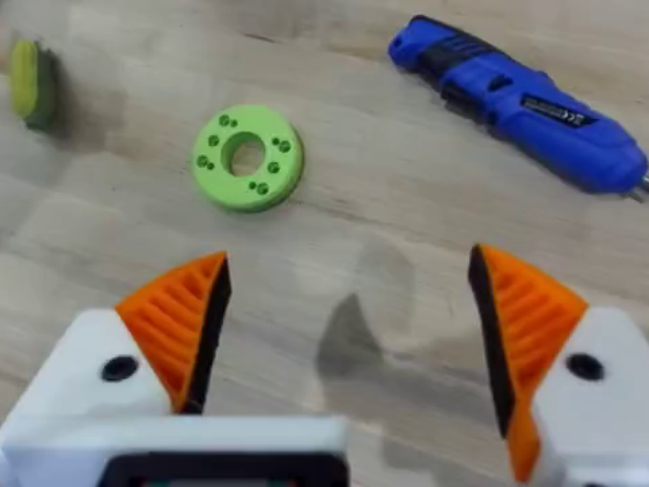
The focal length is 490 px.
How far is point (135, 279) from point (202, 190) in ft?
0.306

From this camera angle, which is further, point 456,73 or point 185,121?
point 185,121

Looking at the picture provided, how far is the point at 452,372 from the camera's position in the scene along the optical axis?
0.364m

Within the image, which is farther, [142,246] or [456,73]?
[142,246]

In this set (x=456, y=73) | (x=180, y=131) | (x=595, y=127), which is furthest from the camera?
(x=180, y=131)

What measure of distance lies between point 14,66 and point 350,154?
0.314 m

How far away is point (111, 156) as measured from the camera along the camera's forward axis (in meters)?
0.447

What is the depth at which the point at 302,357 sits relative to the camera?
0.385m

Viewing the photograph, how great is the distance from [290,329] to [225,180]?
0.428 feet

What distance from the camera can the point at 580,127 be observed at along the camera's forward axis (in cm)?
33.8

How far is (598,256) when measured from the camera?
1.182ft

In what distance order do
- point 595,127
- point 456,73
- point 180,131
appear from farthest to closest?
1. point 180,131
2. point 456,73
3. point 595,127

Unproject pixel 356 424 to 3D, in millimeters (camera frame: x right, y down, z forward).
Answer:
(24, 134, 369)

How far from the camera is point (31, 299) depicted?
0.435 meters

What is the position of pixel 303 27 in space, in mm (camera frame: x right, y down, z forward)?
(-19, -192, 438)

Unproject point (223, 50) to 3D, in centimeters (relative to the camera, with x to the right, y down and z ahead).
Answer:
(-9.1, -17.5, 44.8)

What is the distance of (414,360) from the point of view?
370 mm

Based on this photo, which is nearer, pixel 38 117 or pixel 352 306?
pixel 352 306

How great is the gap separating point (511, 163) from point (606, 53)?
0.119m

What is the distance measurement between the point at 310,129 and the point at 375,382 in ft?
0.697

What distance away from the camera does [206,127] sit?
414 millimetres

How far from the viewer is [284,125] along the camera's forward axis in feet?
1.319

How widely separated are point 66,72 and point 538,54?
0.426m
